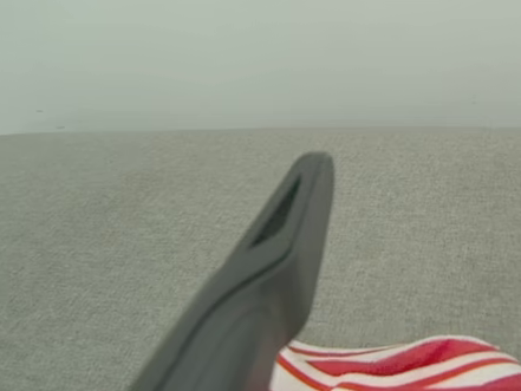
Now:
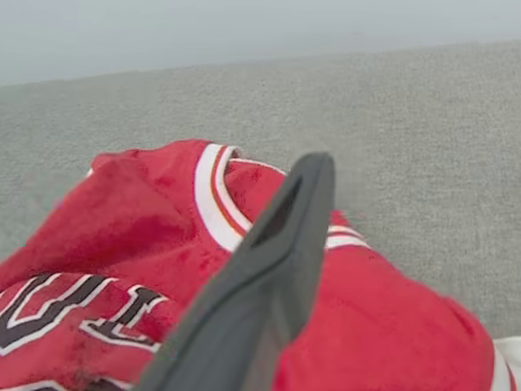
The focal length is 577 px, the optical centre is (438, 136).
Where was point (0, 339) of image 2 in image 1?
out of view
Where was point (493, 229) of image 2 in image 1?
out of view
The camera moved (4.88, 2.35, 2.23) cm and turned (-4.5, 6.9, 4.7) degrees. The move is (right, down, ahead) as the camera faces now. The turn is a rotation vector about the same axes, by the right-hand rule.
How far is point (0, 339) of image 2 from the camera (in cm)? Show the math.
In image 1: out of view, so can't triangulate
Depth by eye ≈ 19.4 cm
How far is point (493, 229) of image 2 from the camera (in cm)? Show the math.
In image 1: out of view, so can't triangulate
Depth by eye ≈ 28.7 cm
